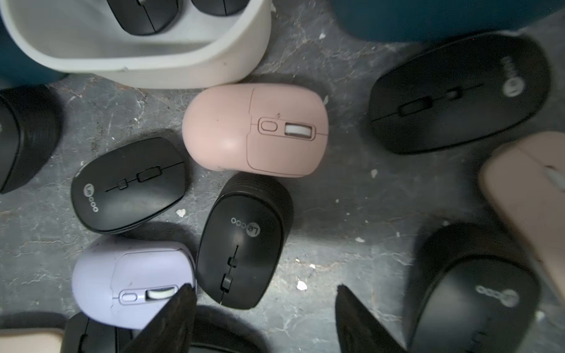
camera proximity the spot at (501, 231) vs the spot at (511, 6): The spot at (511, 6)
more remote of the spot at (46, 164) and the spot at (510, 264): The spot at (46, 164)
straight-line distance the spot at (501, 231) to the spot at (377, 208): 0.078 metres
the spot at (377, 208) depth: 0.160 metres
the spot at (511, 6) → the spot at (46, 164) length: 0.349 metres
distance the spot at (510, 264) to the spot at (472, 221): 0.033 metres
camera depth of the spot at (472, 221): 0.156 metres
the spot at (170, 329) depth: 0.067 metres
